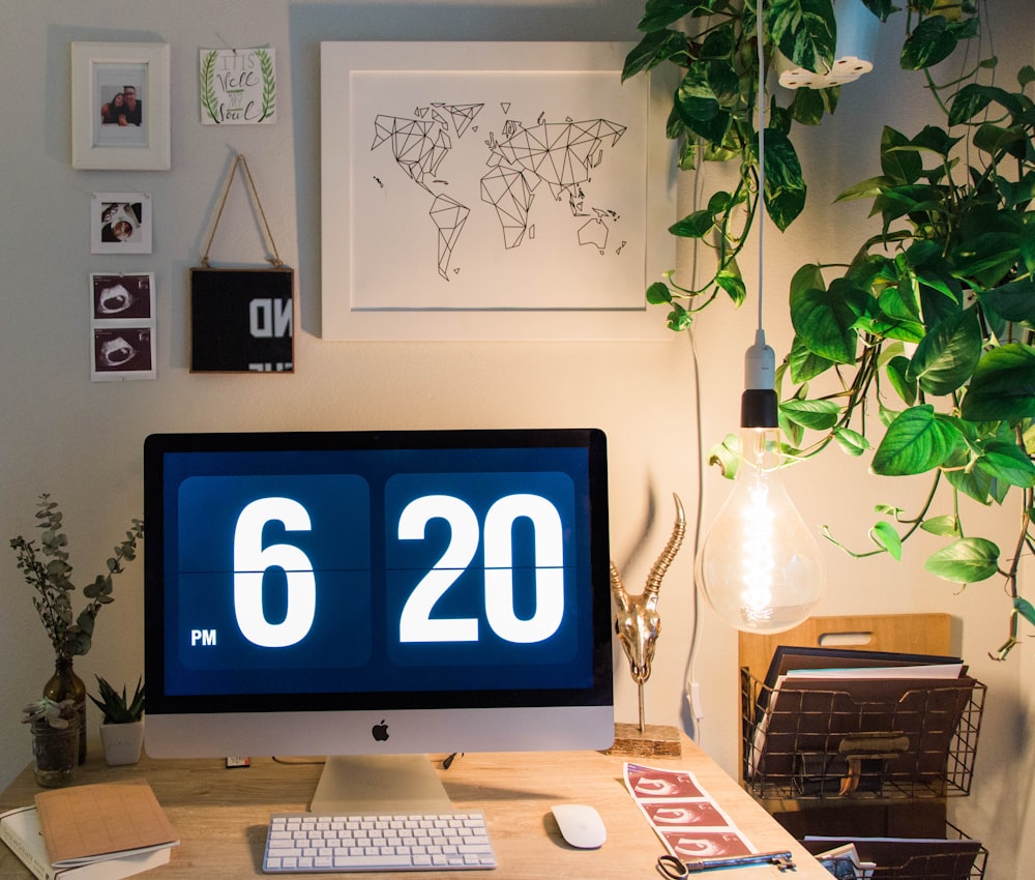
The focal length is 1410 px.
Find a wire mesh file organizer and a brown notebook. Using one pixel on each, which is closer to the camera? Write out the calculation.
Wire mesh file organizer: pixel (859, 738), depth ≈ 203.6 cm
Brown notebook: pixel (101, 821), depth ≈ 178.2 cm
Depths: 178.2 < 203.6
Closer: brown notebook
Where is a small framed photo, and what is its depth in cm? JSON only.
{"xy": [120, 106], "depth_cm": 209.4}
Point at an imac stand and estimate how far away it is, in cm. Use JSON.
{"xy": [379, 786], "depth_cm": 192.7}
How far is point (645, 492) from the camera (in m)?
2.18
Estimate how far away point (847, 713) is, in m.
2.02
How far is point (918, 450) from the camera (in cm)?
175.3
